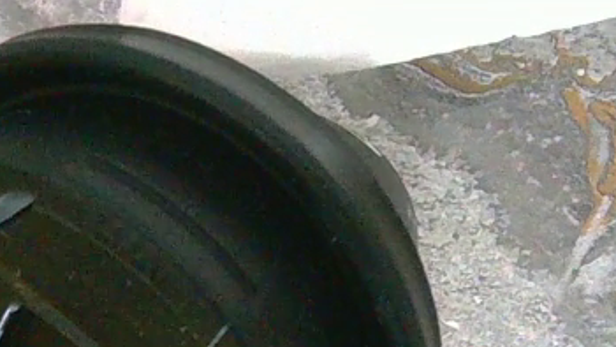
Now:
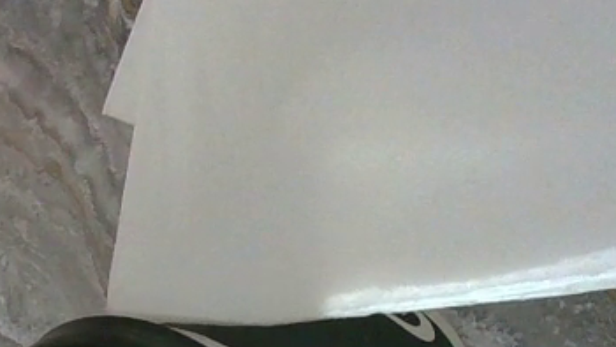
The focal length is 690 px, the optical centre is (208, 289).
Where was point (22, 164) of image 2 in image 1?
out of view
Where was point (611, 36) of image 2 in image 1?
out of view
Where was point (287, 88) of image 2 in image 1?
out of view
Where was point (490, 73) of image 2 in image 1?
out of view
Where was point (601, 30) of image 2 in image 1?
out of view
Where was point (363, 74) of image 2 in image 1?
out of view
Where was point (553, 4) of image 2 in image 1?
out of view
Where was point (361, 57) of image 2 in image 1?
out of view
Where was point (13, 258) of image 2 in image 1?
out of view
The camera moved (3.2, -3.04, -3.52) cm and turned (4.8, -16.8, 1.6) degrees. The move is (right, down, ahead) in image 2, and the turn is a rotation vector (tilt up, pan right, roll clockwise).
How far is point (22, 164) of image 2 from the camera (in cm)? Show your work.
Match in image 1: out of view, so can't triangulate
Depth ~ 28.3 cm
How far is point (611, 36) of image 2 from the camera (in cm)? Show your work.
Match in image 1: out of view, so can't triangulate
Depth ~ 10.1 cm
